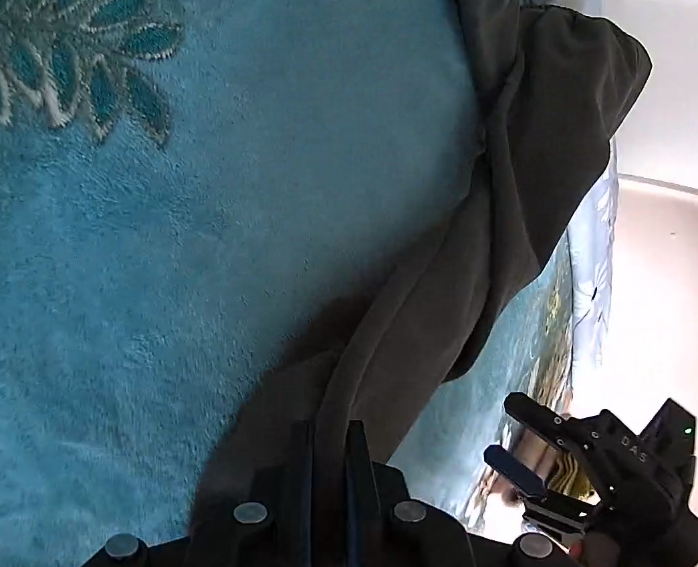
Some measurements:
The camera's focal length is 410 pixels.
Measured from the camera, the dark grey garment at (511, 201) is 9.3 in away.
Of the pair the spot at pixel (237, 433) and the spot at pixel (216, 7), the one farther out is the spot at pixel (237, 433).
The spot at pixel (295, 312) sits 6.6 in from the camera.
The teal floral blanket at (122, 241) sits 4.1 in from the camera.
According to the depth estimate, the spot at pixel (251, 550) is 2.6 in from the camera.
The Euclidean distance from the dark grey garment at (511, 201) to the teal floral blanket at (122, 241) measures 8.4 in.
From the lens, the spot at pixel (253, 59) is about 5.0 in away.
